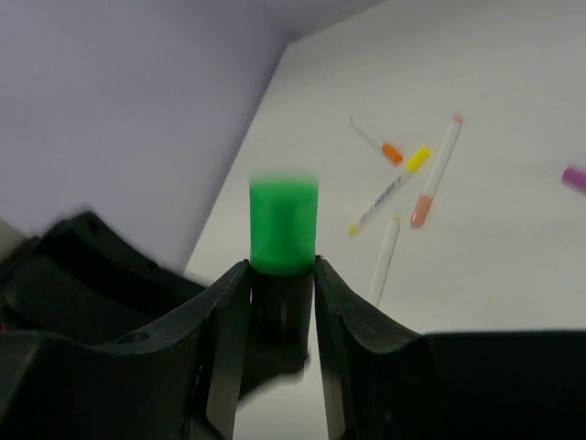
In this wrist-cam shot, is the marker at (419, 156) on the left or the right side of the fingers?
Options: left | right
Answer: right
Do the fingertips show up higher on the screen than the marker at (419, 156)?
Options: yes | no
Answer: no
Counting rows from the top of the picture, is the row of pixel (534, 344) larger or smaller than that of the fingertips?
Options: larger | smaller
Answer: larger
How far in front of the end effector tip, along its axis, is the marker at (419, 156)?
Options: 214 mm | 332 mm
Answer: 214 mm
